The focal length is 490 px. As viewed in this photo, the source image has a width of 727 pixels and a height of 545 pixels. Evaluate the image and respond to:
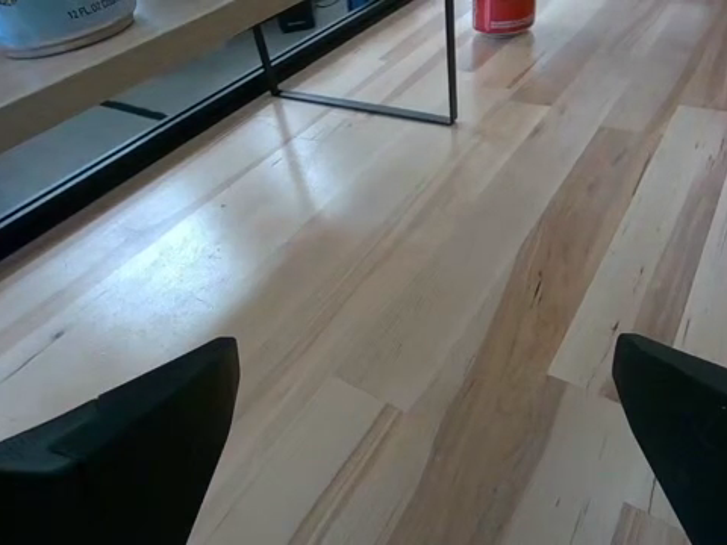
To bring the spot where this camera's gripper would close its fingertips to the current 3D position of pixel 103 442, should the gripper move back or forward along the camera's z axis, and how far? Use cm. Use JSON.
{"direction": "back", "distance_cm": 4.4}

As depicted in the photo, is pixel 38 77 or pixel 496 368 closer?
pixel 38 77

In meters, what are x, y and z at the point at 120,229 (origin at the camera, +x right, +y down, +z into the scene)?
(-0.177, -0.031, 0.363)

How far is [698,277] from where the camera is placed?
0.244 metres

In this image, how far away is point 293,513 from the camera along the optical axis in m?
0.193

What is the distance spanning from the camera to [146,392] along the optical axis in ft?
0.259

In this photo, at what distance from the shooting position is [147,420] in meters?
0.074

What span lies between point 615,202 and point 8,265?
41.2 cm

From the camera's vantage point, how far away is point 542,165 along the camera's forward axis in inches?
13.33

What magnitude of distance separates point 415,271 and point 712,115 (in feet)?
0.868

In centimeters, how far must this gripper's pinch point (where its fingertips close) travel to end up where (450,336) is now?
13.8

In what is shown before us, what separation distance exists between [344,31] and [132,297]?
43.5 centimetres

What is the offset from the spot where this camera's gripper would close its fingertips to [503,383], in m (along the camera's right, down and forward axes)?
(0.049, 0.030, 0.110)

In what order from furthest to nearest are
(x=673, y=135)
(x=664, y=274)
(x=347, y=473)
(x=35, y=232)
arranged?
(x=35, y=232), (x=673, y=135), (x=664, y=274), (x=347, y=473)

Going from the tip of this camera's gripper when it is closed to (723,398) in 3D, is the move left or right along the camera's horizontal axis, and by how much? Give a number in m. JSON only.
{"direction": "right", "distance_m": 0.042}

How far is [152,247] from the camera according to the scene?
13.40 inches

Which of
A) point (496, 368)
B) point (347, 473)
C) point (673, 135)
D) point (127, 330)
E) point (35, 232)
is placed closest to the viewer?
point (347, 473)

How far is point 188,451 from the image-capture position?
8.5 cm

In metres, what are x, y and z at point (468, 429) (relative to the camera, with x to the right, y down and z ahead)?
(0.045, 0.067, 0.207)

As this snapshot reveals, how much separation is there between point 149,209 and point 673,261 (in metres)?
0.353

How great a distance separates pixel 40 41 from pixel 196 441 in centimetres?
16.7

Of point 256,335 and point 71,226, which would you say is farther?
point 71,226

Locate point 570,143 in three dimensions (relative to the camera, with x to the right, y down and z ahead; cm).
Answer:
(15.2, -9.5, 35.4)

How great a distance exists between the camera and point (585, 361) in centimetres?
22.0

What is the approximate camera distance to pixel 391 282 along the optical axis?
0.279 meters

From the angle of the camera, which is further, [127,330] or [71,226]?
[71,226]

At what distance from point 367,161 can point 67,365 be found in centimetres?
24.0
